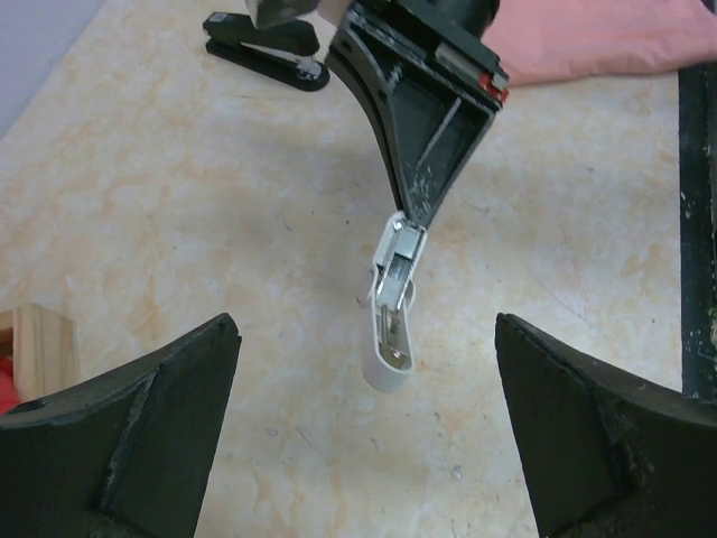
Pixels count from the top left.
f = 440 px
The metal channel @ (392, 303) appears at a camera distance of 245 millimetres.
When the slim black stapler @ (262, 54) and the spot at (111, 454) are compared by distance to the camera, the closer is the spot at (111, 454).
Seen from the camera, of the spot at (426, 510) and the spot at (118, 461) the further one is the spot at (426, 510).
In camera coordinates, the spot at (169, 212) has a depth of 428 millimetres.
